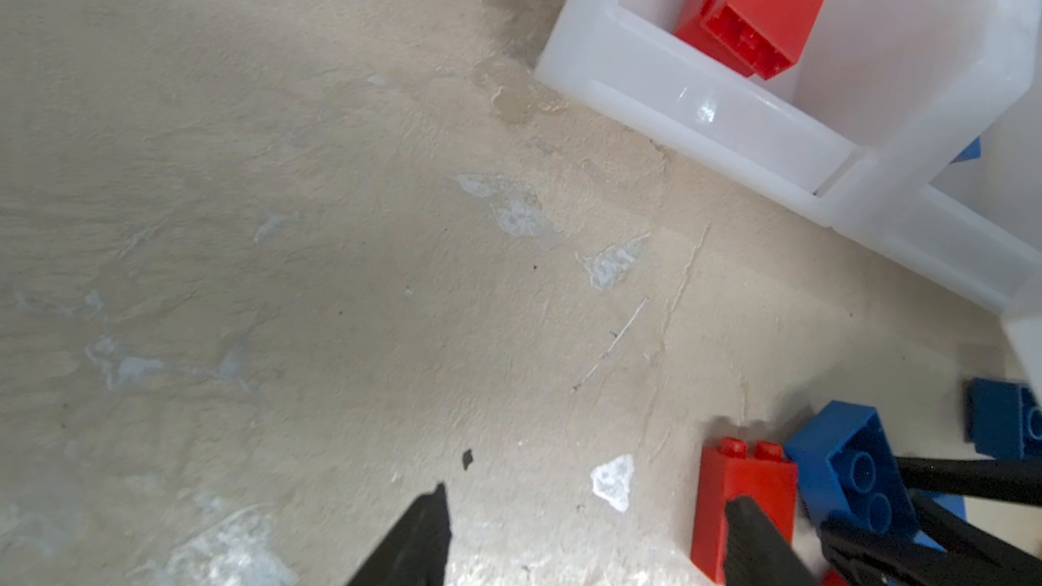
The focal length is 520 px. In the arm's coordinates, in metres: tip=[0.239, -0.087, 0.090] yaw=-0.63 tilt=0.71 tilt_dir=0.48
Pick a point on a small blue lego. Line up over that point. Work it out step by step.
Small blue lego: at (851, 486)
Spot straight below the gripper: (495, 440)
Offset right in the picture ≈ 0.128 m
Offset up in the picture ≈ -0.021 m
Picture right, in the arm's axes = (cos(yaw), sin(yaw)) = (cos(-0.63), sin(-0.63)) = (0.808, -0.589)
Picture up, in the arm's axes = (-sin(yaw), cos(yaw)) = (0.589, 0.808)
Move = offset right × picture right + offset up × picture up = 0.128 × (0.808, -0.589) + (-0.021) × (0.589, 0.808) = (0.091, -0.092) m
Goal = tip + move = (0.239, -0.087) + (0.091, -0.092) = (0.330, -0.179) m
Distance to move = √(0.091² + (-0.092)²) = 0.129 m
Already lined up (within 0.02 m)? 0.129 ≥ 0.02, so no
